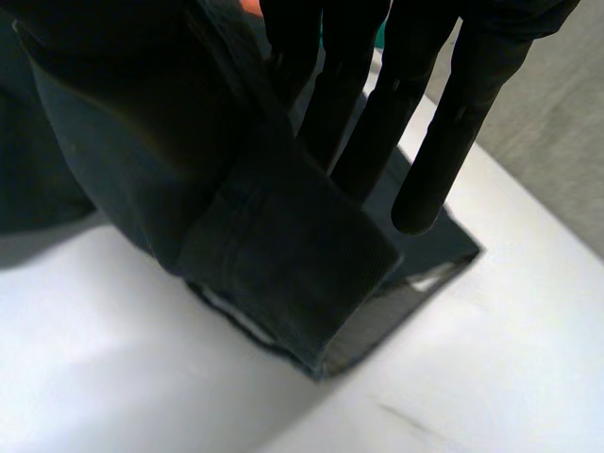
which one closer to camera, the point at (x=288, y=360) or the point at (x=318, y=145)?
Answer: The point at (x=318, y=145)
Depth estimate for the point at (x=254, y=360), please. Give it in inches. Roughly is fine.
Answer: 9 in
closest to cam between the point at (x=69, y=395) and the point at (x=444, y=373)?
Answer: The point at (x=69, y=395)
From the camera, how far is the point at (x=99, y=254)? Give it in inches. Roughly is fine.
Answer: 9 in
